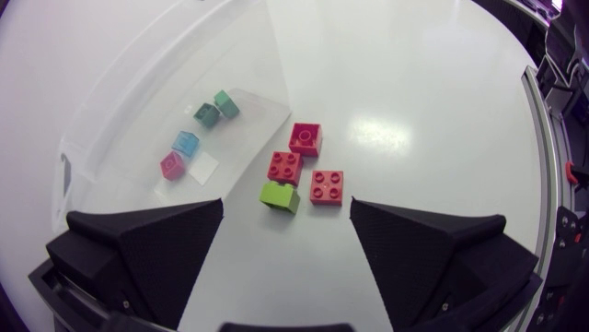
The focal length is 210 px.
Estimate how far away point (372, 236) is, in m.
0.078
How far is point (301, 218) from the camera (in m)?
0.212
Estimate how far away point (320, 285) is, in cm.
17.2
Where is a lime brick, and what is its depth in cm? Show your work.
Position in the image: (279, 195)
Opposite edges: (276, 208), (284, 184)
Size in the image = √((284 − 276)² + (208 − 184)²) = 25 px
Real size ≈ 2.4 cm
Distance = focal length × real size / size in the image = 210 × 2.4 / 25 = 20.2 cm
